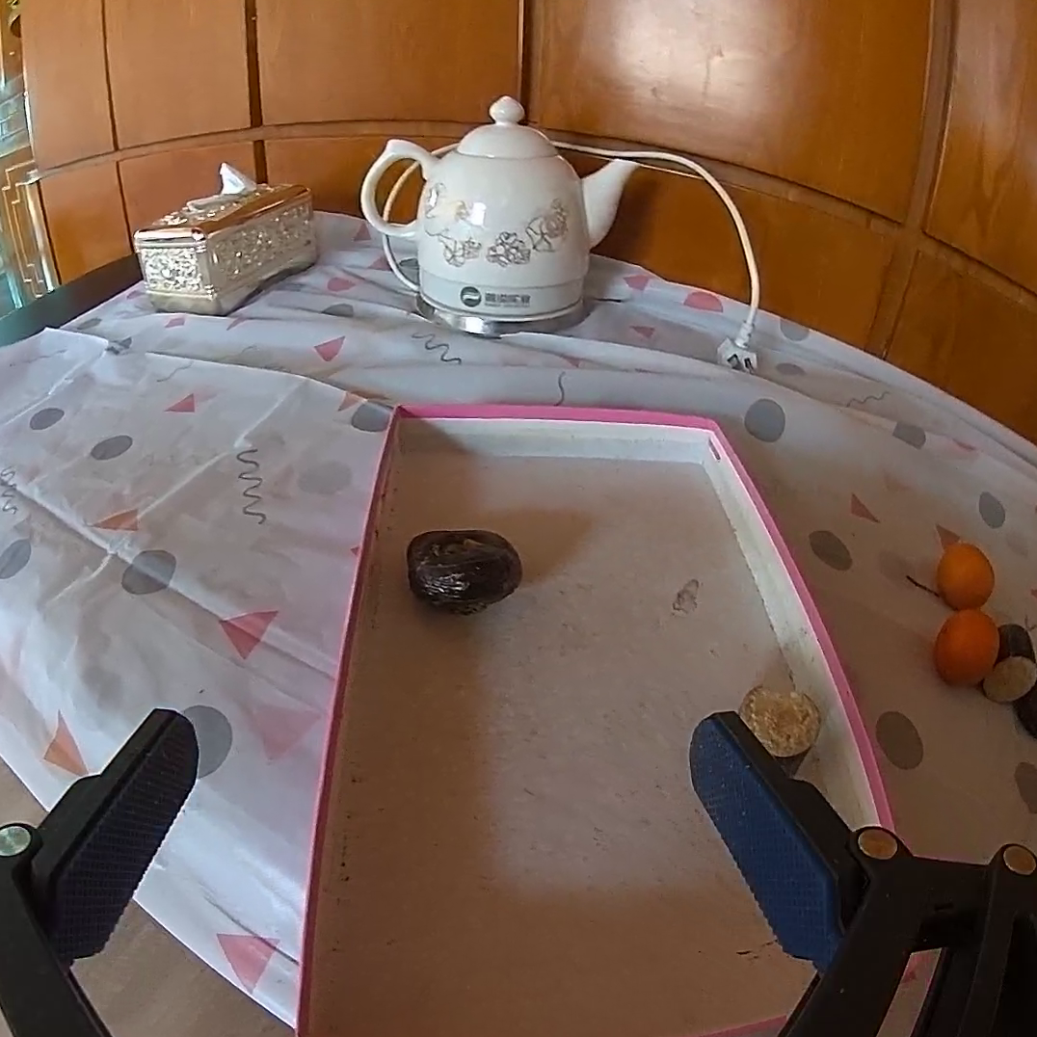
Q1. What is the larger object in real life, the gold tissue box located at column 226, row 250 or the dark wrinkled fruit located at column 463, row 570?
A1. The gold tissue box

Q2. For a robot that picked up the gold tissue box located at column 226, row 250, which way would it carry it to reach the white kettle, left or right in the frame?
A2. Right

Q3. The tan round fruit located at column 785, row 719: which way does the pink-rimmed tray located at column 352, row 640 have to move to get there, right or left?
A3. Right

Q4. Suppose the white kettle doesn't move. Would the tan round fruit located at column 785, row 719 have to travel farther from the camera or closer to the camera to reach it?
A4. Farther

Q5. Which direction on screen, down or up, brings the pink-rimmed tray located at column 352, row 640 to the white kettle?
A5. Up

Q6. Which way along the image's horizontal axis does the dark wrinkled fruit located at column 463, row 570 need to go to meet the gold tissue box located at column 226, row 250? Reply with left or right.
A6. Left

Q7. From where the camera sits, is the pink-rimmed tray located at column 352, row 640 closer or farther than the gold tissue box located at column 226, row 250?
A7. Closer

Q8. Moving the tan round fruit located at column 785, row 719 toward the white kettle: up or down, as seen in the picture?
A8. Up

